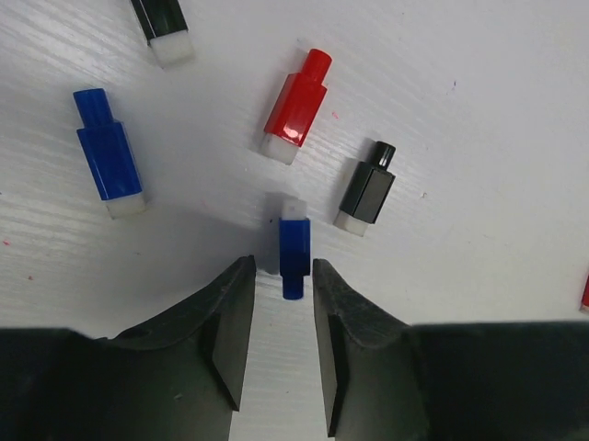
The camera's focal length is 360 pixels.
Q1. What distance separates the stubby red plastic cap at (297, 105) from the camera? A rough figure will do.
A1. About 5 inches.

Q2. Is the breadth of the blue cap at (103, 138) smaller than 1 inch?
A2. Yes.

